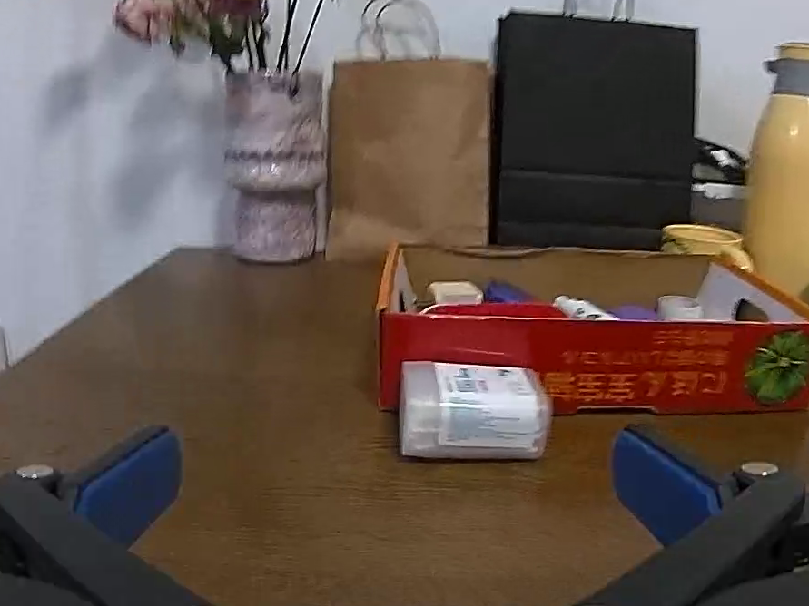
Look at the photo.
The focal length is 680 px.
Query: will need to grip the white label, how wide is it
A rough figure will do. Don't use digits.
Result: six centimetres
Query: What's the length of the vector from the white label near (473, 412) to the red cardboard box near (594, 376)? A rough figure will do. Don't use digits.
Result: eleven centimetres
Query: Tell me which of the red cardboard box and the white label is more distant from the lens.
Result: the red cardboard box
